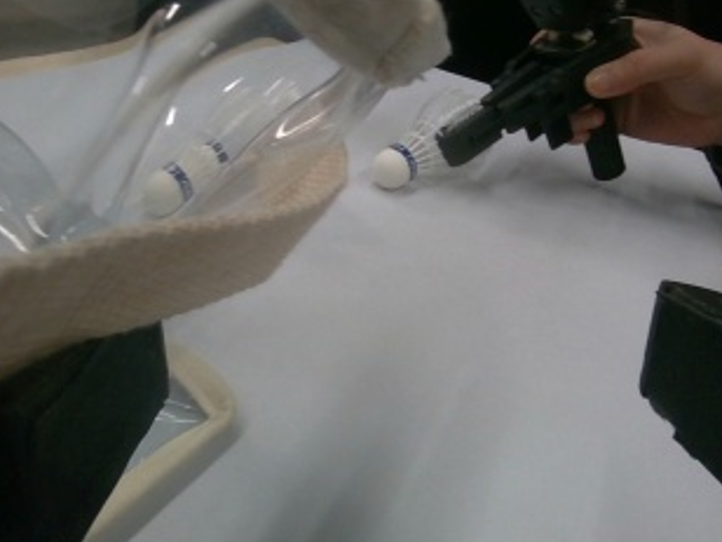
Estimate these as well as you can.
<question>Determine whether the spot at pixel (x=334, y=271) is positioned farther from the camera than the spot at pixel (x=453, y=148).</question>
<answer>No</answer>
<question>Give me the range from the camera to the spot at pixel (x=580, y=50).</question>
<answer>In camera coordinates, the spot at pixel (x=580, y=50) has a depth of 313 mm.</answer>
<question>Please determine how far apart the spot at pixel (x=566, y=519) and the spot at pixel (x=453, y=148) are.</question>
<answer>The Euclidean distance from the spot at pixel (x=566, y=519) to the spot at pixel (x=453, y=148) measures 231 mm.</answer>
<question>Distance of the spot at pixel (x=437, y=282) from the lens?</question>
<answer>As far as I can tell, the spot at pixel (x=437, y=282) is 259 mm from the camera.</answer>
<question>How far into the scene is the spot at pixel (x=566, y=519), counting from the camera?</question>
<answer>The distance between the lens and the spot at pixel (x=566, y=519) is 166 mm.</answer>
<question>Estimate how far from the lens the spot at pixel (x=495, y=45) is.</question>
<answer>The estimated depth of the spot at pixel (x=495, y=45) from the camera is 623 mm.</answer>
<question>depth of the spot at pixel (x=695, y=116)</question>
<answer>In this image, the depth of the spot at pixel (x=695, y=116) is roughly 338 mm.</answer>
